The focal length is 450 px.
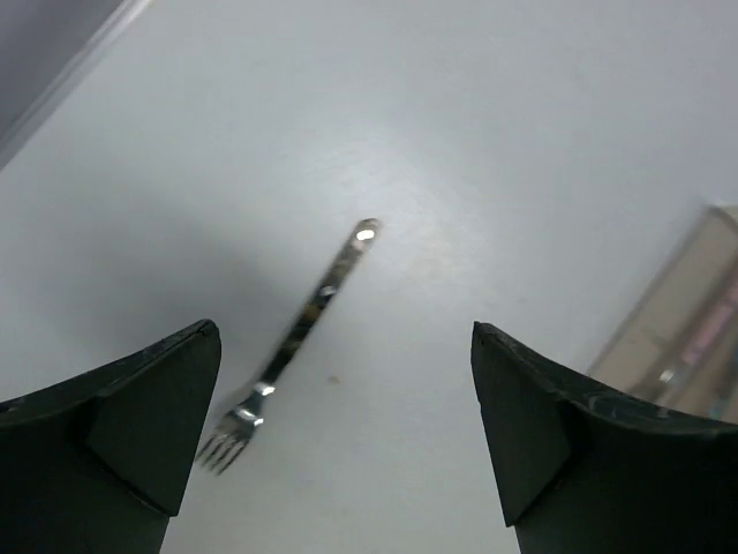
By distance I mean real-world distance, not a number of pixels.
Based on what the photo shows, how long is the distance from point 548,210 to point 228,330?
0.245m

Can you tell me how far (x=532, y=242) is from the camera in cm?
33.3

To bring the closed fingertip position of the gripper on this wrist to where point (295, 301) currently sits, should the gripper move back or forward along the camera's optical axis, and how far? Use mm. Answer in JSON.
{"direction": "forward", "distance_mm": 164}

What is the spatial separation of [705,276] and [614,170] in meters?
0.119

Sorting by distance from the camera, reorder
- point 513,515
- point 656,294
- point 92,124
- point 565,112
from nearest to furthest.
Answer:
1. point 513,515
2. point 92,124
3. point 565,112
4. point 656,294

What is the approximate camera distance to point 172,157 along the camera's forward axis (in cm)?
29.1

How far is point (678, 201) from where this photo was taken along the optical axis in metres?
0.346

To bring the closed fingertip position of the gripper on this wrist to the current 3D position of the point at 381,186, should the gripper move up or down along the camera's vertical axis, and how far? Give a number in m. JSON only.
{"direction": "up", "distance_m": 0.082}

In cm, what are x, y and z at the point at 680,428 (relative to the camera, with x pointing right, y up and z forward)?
(4.4, -2.0, 6.1)

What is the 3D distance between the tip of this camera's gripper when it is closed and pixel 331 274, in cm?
16.4

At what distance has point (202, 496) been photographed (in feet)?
1.060

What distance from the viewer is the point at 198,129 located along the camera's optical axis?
0.291m

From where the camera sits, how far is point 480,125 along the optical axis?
0.316 metres

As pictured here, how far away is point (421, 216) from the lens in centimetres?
31.9

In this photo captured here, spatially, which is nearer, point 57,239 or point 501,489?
point 501,489

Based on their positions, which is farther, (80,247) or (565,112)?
(565,112)

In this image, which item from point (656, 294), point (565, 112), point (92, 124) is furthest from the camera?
point (656, 294)

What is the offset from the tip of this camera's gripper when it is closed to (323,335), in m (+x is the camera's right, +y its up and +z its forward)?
(-0.021, -0.021, 0.171)

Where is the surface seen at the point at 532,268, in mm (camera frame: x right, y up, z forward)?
(128, 10, 336)

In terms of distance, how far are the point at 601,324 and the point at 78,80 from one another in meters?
0.403

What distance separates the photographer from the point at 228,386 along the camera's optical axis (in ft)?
1.034

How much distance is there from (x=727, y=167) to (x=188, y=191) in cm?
40.2

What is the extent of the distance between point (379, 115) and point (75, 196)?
0.670ft

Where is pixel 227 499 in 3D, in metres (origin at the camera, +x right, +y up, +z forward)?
(-0.096, -0.158, 0.326)

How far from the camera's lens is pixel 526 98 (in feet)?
1.045

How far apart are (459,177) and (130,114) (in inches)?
8.68
